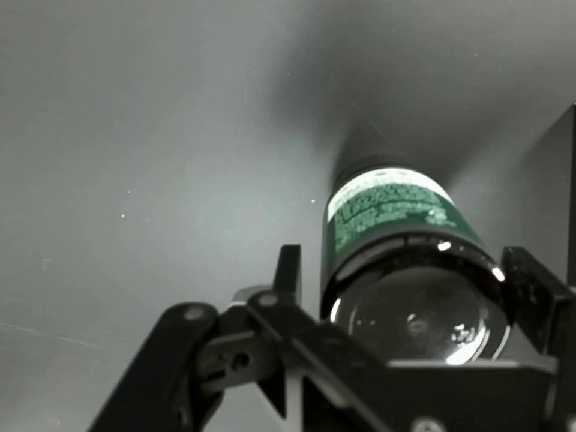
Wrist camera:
Question: Camera-to-spot at pixel (11,337) range (inches)? Digits only.
Answer: 12.4

Question: how far away is the spot at pixel (11,337) from the spot at pixel (174,351)
(in inches) Digits only.
Answer: 10.8

Question: Under 8 in from the camera, the spot at pixel (34,299)? (yes/no)
Answer: no

Question: what is distance of the spot at pixel (349,132) to the camera
(in inches) Digits only.
Answer: 9.2

Question: What's the camera's distance to the spot at pixel (239,48) (inches)? Digits only.
Answer: 8.8

